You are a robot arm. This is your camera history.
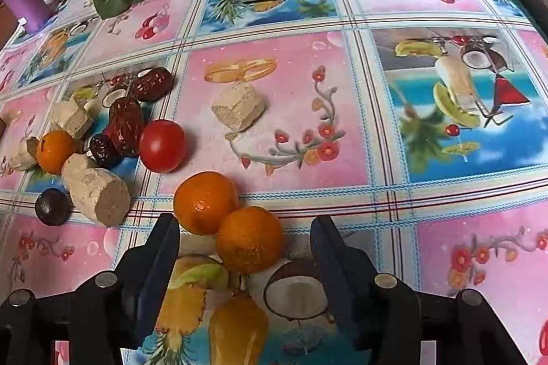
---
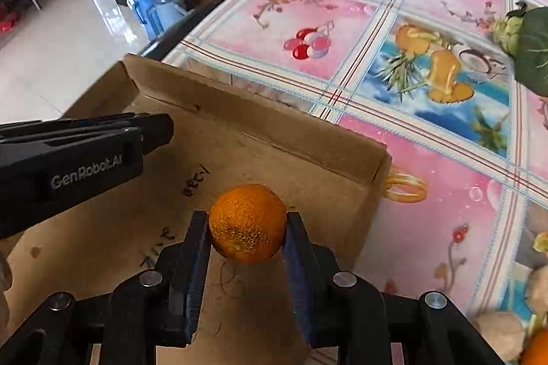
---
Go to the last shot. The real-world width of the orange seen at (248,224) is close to three centimetres.
